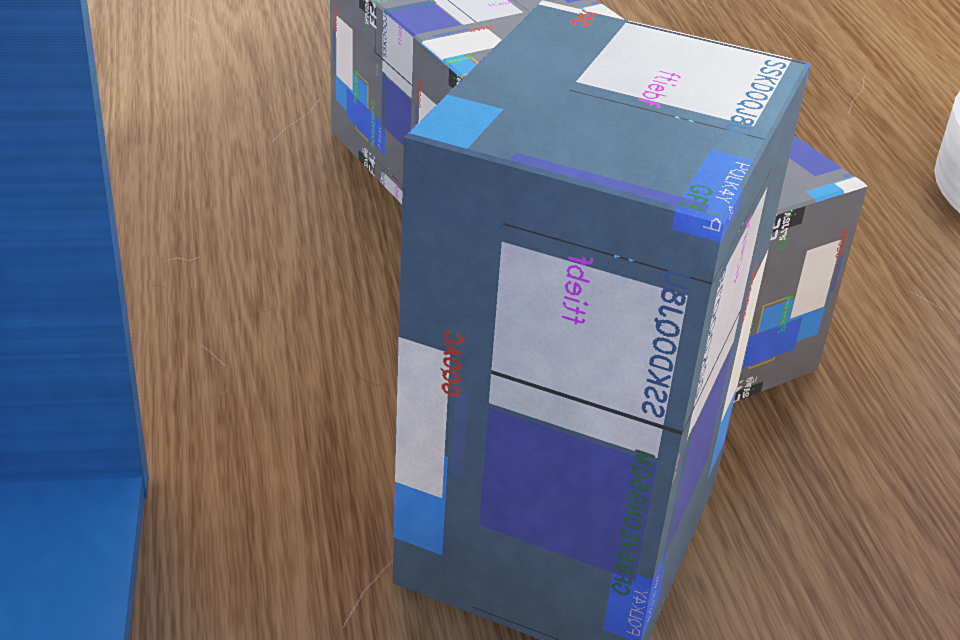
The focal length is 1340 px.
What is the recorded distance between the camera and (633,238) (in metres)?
0.253

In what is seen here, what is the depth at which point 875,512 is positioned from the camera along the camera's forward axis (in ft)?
1.217

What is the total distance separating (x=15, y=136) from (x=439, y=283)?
0.098 meters

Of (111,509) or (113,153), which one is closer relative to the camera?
(111,509)

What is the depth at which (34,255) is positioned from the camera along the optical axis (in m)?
0.308

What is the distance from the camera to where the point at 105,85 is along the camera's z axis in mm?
539

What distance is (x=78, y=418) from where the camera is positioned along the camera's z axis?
34.0 cm

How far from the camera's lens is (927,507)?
37.4 cm

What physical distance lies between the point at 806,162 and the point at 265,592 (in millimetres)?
192

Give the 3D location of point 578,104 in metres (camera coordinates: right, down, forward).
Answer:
(0.020, -0.044, 0.274)

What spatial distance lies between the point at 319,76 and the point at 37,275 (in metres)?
0.262

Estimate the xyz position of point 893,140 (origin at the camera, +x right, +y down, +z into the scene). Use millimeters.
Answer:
(166, -72, 540)

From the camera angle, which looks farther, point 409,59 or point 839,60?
point 839,60

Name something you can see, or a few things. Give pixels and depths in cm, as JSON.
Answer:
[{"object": "box", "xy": [579, 314], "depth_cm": 26.8}]

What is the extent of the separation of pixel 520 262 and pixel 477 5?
21.3 centimetres

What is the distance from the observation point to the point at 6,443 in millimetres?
342

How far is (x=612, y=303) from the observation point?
0.263m
